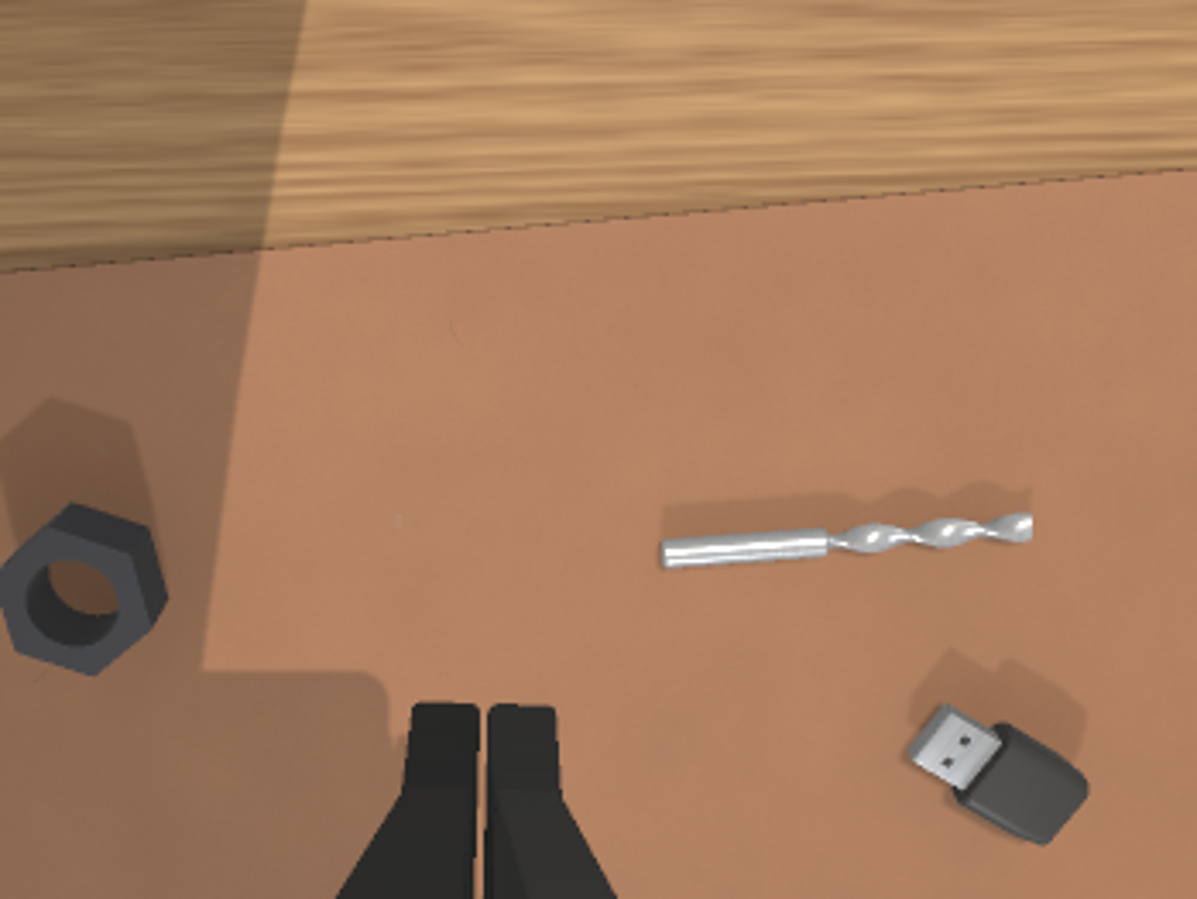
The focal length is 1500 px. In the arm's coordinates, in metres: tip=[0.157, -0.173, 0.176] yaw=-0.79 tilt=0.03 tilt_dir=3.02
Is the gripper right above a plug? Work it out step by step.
Plug: at (1003, 773)
Spot straight below the gripper: (507, 408)
Error right in the image ≈ 0.094 m
Error up in the image ≈ -0.064 m
Image right, in the arm's axes = (cos(yaw), sin(yaw)) = (cos(-0.79), sin(-0.79)) = (0.704, -0.710)
Image up, in the arm's axes = (-sin(yaw), cos(yaw)) = (0.710, 0.704)
Move = error right × image right + error up × image up = 0.094 × (0.704, -0.710) + (-0.064) × (0.710, 0.704) = (0.021, -0.112) m
Goal = tip + move = (0.157, -0.173) + (0.021, -0.112) = (0.178, -0.285) m
Distance to move = √(0.021² + (-0.112)²) = 0.114 m
Lined up (within 0.02 m)? 0.114 ≥ 0.02, so no
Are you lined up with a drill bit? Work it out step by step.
Drill bit: at (821, 543)
Spot straight below the gripper: (507, 408)
Error right in the image ≈ 0.057 m
Error up in the image ≈ -0.022 m
Image right, in the arm's axes = (cos(yaw), sin(yaw)) = (cos(-0.79), sin(-0.79)) = (0.704, -0.710)
Image up, in the arm's axes = (-sin(yaw), cos(yaw)) = (0.710, 0.704)
Move = error right × image right + error up × image up = 0.057 × (0.704, -0.710) + (-0.022) × (0.710, 0.704) = (0.025, -0.056) m
Goal = tip + move = (0.157, -0.173) + (0.025, -0.056) = (0.182, -0.229) m
Distance to move = √(0.025² + (-0.056)²) = 0.061 m
Lined up (within 0.02 m)? 0.061 ≥ 0.02, so no
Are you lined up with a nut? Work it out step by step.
Nut: at (66, 626)
Spot straight below the gripper: (507, 408)
Error right in the image ≈ -0.080 m
Error up in the image ≈ -0.043 m
Image right, in the arm's axes = (cos(yaw), sin(yaw)) = (cos(-0.79), sin(-0.79)) = (0.704, -0.710)
Image up, in the arm's axes = (-sin(yaw), cos(yaw)) = (0.710, 0.704)
Move = error right × image right + error up × image up = -0.080 × (0.704, -0.710) + (-0.043) × (0.710, 0.704) = (-0.087, 0.027) m
Goal = tip + move = (0.157, -0.173) + (-0.087, 0.027) = (0.070, -0.146) m
Distance to move = √((-0.087)² + 0.027²) = 0.091 m
Lined up (within 0.02 m)? 0.091 ≥ 0.02, so no
